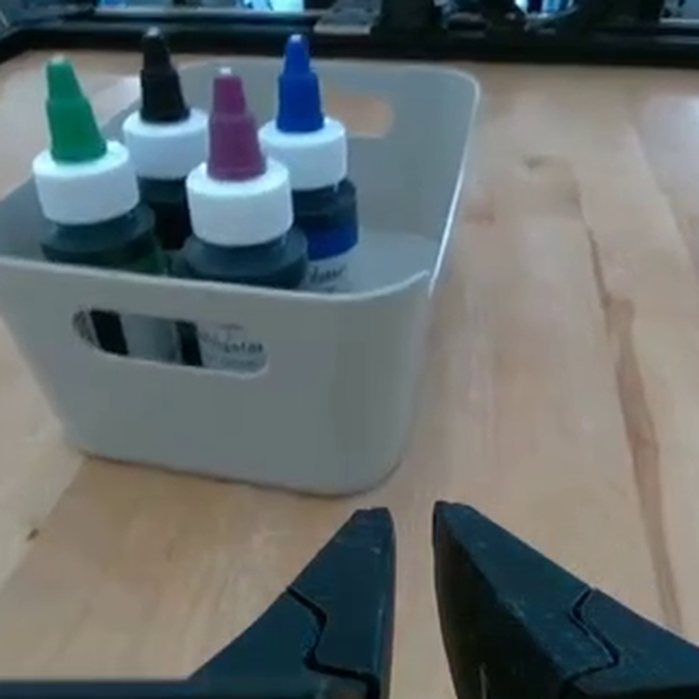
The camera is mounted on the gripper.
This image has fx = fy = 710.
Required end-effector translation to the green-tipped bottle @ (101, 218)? left by 8.0 centimetres, up by 3.5 centimetres and forward by 11.3 centimetres
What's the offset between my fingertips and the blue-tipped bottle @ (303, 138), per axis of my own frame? left by 2.2 centimetres, up by 5.7 centimetres and forward by 12.8 centimetres
